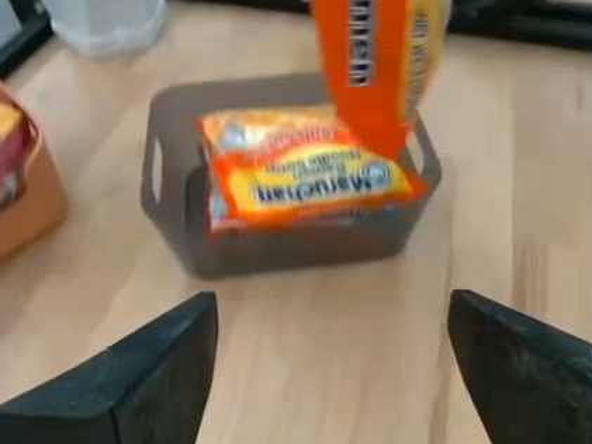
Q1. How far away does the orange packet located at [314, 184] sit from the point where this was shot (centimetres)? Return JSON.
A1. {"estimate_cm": 29.6}

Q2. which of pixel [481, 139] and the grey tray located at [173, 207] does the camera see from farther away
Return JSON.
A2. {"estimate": "pixel [481, 139]"}

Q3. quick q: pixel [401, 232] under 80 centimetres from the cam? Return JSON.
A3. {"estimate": true}

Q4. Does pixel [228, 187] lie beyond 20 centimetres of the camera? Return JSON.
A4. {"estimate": true}

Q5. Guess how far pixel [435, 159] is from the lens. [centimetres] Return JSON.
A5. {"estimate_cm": 30.2}

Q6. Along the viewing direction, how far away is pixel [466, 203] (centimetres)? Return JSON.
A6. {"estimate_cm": 38.1}

